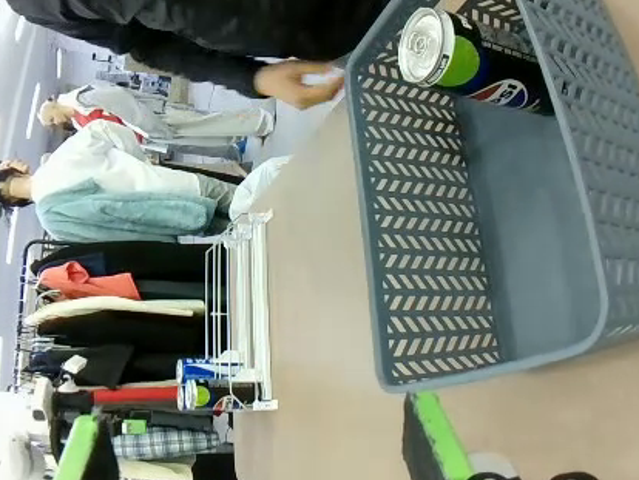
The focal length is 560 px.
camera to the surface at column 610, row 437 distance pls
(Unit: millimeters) It's roughly 412 millimeters from the lens.
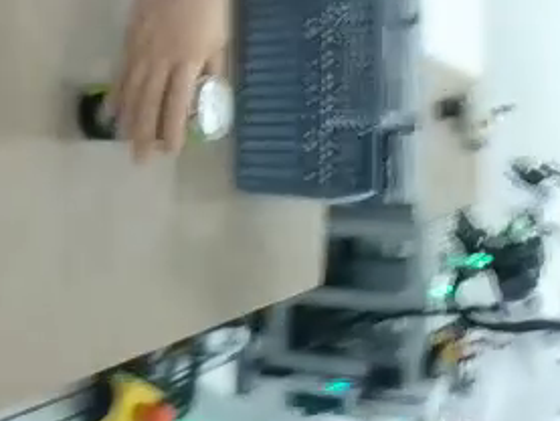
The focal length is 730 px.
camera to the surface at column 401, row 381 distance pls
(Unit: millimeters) It's roughly 2815 millimeters from the lens.
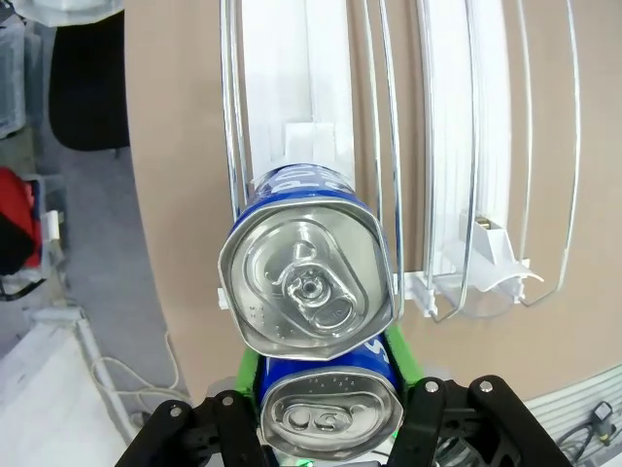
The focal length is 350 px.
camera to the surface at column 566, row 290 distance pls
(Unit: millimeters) It's roughly 274 millimeters from the lens.
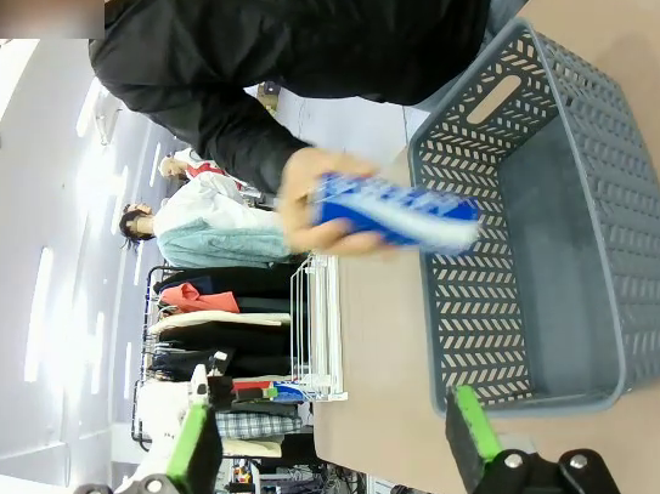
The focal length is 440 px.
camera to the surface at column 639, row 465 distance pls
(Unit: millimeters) It's roughly 313 millimeters from the lens.
